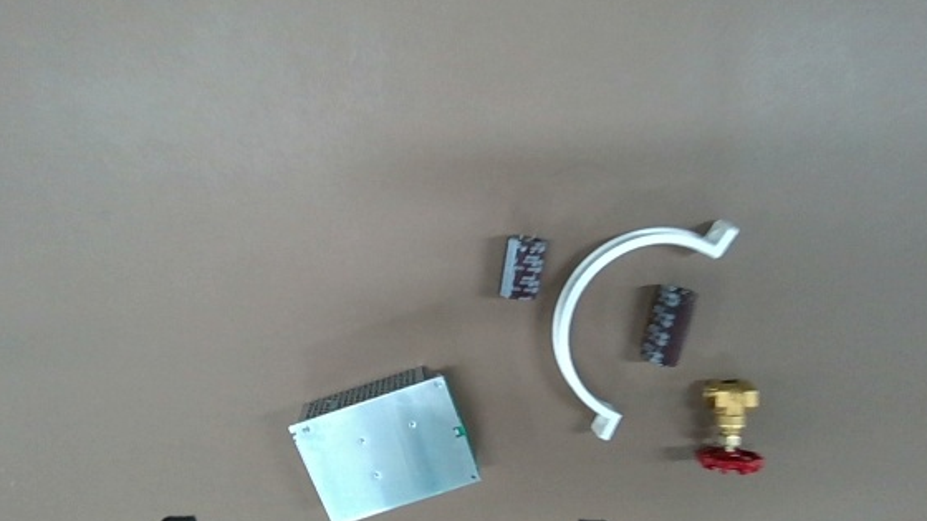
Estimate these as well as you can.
### If a hand at the photo's centre retreats from the dark brown cylindrical capacitor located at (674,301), does it go left or right?
left

### Suppose the planner mirrors the frame horizontally. Which side, left or right, holds the dark brown cylindrical capacitor?
left

### Where should a text box go to avoid covering the white C-shaped strip, left or right?
left

